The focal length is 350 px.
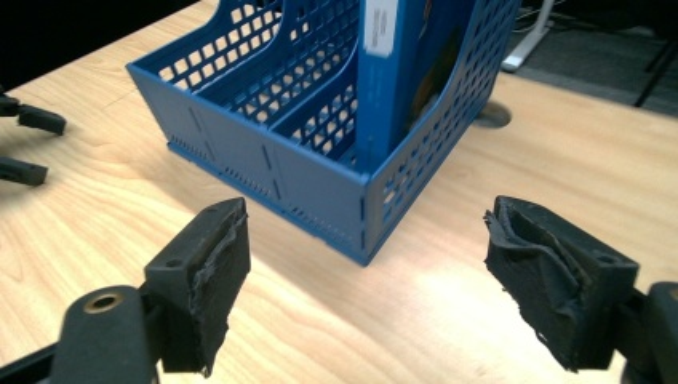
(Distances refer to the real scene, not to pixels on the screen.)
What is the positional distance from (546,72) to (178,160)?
5.622 feet

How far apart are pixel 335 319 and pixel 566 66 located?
182.6 centimetres

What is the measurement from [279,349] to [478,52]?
25.5 cm

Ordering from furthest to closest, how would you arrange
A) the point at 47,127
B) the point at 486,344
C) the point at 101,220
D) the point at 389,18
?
1. the point at 47,127
2. the point at 101,220
3. the point at 486,344
4. the point at 389,18

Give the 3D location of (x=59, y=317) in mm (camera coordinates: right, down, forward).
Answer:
(-205, 93, 254)

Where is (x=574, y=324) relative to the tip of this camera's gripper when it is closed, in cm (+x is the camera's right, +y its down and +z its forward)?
(3.7, 1.9, -4.5)

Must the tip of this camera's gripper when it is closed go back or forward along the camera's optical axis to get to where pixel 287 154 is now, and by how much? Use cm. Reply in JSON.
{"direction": "forward", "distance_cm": 11.2}

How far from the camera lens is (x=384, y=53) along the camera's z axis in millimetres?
211

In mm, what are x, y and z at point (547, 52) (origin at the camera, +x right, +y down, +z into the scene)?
(1013, -676, 1670)

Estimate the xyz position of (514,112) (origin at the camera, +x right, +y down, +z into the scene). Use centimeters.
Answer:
(18.8, -8.4, 37.1)

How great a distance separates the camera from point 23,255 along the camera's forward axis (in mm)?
294

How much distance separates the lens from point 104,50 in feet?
1.726

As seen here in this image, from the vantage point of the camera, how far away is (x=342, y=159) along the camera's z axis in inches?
13.47

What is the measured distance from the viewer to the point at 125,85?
0.457 metres

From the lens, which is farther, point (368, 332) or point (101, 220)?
point (101, 220)

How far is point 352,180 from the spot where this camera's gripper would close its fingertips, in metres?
0.085

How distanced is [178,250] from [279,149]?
6.28 inches

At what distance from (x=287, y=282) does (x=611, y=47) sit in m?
2.087

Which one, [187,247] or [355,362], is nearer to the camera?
[187,247]

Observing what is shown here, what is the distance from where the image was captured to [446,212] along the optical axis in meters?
0.292

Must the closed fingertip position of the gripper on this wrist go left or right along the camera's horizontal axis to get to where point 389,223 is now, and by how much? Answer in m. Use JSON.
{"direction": "right", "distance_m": 0.029}

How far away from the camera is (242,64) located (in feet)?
1.085

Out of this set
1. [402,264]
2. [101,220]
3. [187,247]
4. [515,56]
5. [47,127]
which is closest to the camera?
[187,247]

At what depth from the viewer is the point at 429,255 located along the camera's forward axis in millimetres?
267

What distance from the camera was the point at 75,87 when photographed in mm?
463

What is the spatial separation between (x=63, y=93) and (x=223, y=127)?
0.354 m

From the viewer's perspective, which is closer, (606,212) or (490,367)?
(490,367)
